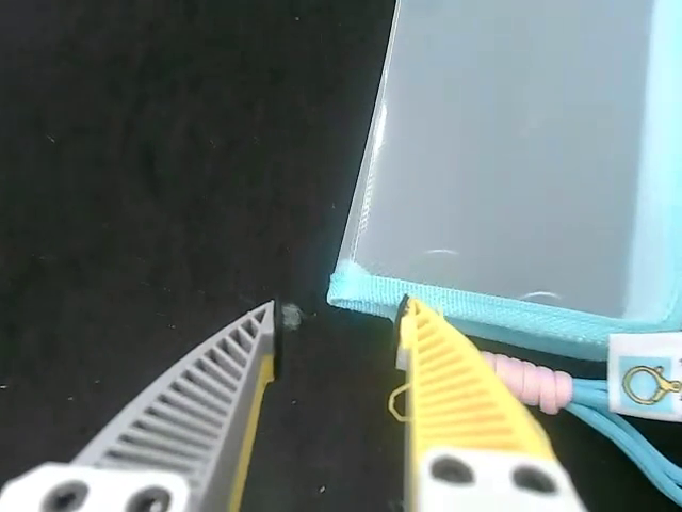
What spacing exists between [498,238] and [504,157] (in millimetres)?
37

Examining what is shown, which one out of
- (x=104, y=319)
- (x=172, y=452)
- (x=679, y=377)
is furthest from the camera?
(x=104, y=319)

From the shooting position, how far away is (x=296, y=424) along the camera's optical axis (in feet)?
0.625

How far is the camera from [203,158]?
23.1 cm

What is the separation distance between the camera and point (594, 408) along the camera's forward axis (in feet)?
0.556

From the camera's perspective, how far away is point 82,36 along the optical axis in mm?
263

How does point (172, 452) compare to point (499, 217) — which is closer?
point (172, 452)

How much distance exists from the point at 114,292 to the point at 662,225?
23.0cm

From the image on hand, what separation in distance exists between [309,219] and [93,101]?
0.132 m

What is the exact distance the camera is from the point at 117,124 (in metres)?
0.243

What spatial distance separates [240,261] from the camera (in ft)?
0.699

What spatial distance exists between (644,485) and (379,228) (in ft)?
0.441

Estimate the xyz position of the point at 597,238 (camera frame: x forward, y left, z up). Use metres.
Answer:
(0.197, -0.108, 0.005)

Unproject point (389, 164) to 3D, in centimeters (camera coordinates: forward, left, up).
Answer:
(21.7, -2.7, 3.8)

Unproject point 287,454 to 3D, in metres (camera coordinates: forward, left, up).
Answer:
(0.188, 0.016, -0.079)

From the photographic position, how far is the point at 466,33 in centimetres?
23.3

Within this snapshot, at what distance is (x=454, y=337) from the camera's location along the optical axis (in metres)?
0.112

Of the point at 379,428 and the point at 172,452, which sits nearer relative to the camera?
the point at 172,452

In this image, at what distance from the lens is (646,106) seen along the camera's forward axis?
8.26 inches

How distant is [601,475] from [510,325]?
0.216 ft

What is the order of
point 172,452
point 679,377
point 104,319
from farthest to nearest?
point 104,319 > point 679,377 > point 172,452

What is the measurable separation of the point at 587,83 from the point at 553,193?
0.182 ft
